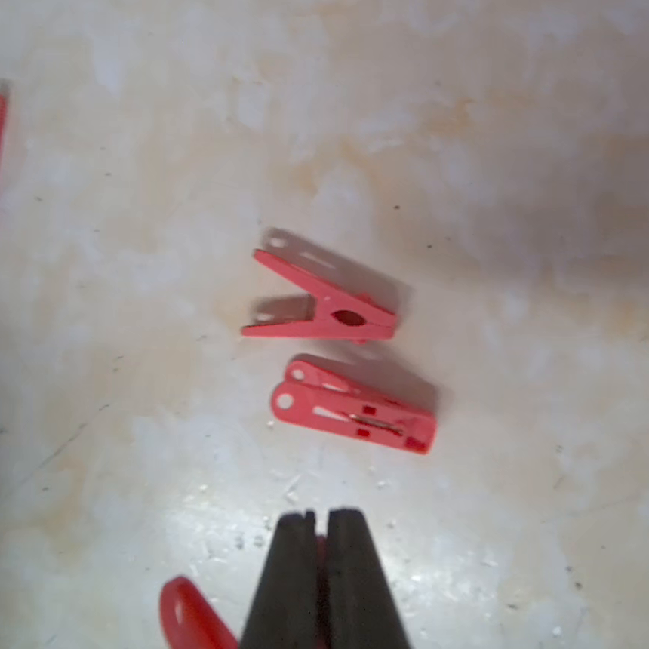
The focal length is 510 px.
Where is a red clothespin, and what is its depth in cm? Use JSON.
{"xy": [323, 401], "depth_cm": 16.4}
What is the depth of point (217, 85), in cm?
19.8
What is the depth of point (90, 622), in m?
0.215
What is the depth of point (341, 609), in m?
0.071
